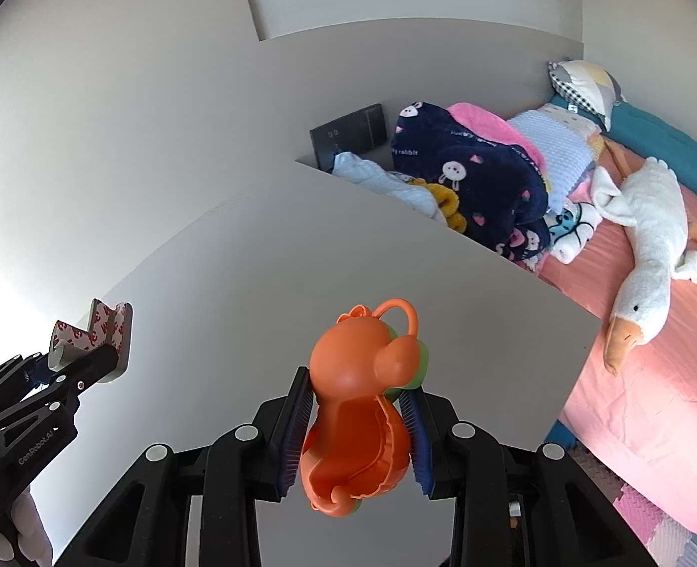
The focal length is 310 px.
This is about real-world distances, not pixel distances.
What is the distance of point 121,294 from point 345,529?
0.40 m

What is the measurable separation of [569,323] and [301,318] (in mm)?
242

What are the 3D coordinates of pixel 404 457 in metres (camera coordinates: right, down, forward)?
(0.018, 0.055, 0.085)

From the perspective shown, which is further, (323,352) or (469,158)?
(469,158)

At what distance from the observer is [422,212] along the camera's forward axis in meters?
0.39

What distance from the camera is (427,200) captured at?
0.40m

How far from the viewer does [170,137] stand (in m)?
0.33

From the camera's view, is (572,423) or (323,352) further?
(572,423)

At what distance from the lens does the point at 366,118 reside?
1.724 feet

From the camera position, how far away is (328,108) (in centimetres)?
47.1

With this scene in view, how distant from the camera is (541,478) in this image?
51mm

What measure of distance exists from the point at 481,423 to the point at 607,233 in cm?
79.0

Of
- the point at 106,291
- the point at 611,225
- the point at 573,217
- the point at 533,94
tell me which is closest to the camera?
the point at 106,291

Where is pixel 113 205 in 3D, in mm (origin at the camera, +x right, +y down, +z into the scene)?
(-320, -110, 317)

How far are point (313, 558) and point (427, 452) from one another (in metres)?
0.16

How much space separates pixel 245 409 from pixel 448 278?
211 millimetres

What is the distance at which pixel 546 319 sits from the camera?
0.737ft

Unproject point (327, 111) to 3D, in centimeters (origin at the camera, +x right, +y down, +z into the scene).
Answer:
(-3.9, -30.0, 47.4)

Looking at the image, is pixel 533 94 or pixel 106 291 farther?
pixel 533 94

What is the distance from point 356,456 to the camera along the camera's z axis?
0.09 meters

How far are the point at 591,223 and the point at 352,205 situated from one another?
25.48 inches

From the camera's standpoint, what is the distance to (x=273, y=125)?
426mm

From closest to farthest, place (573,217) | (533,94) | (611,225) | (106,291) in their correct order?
(106,291) < (573,217) < (611,225) < (533,94)
